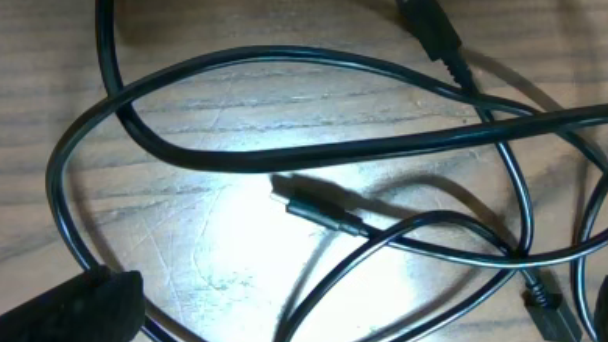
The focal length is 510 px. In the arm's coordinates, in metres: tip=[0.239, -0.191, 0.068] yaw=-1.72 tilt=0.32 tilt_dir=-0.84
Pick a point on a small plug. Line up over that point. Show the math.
Small plug: at (315, 210)
Spot straight below the gripper: (322, 172)
Error right in the image ~ -0.002 m
Error up in the image ~ -0.011 m
Image right, in the arm's axes = (cos(yaw), sin(yaw)) = (cos(-1.72), sin(-1.72)) = (-0.149, -0.989)
Image up, in the arm's axes = (-sin(yaw), cos(yaw)) = (0.989, -0.149)
Move = error right * image right + error up * image up = -0.002 * (-0.149, -0.989) + (-0.011) * (0.989, -0.149) = (-0.011, 0.004) m
New position = tip + move = (0.239, -0.191) + (-0.011, 0.004) = (0.228, -0.187) m
Length of the move = sqrt((-0.011)**2 + 0.004**2) = 0.012 m
Lined up before moving (within 0.02 m)? 0.012 < 0.02, so yes
